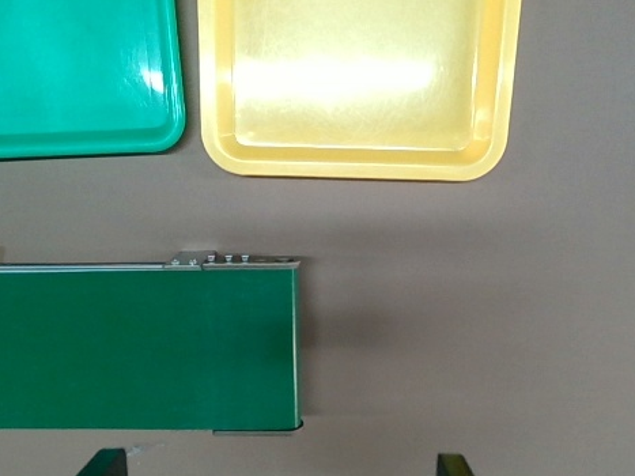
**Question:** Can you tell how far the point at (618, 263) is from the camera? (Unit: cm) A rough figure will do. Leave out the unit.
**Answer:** 50

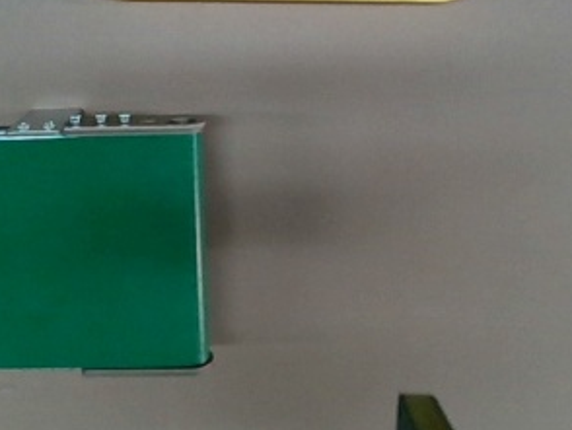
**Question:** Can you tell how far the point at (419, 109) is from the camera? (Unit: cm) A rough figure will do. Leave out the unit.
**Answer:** 50

